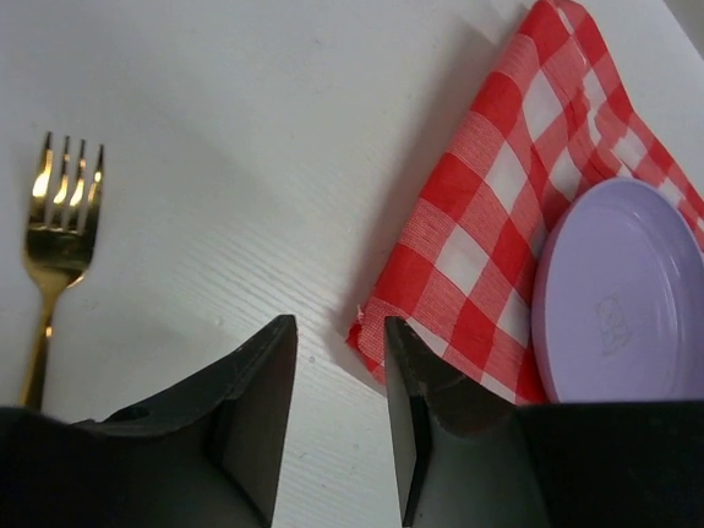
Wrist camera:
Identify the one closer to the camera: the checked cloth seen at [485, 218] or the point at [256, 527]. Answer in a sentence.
The checked cloth seen at [485, 218] and the point at [256, 527] differ in depth, and the closer of them is the point at [256, 527].

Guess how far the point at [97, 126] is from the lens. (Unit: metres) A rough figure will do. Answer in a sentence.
From where the picture was taken, the point at [97, 126] is about 0.20 m away.

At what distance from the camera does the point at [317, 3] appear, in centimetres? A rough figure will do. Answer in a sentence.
In this image, the depth of the point at [317, 3] is roughly 26 cm.

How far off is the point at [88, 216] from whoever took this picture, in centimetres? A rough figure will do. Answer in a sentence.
The range from the camera to the point at [88, 216] is 19 cm.

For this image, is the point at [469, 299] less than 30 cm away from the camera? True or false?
true

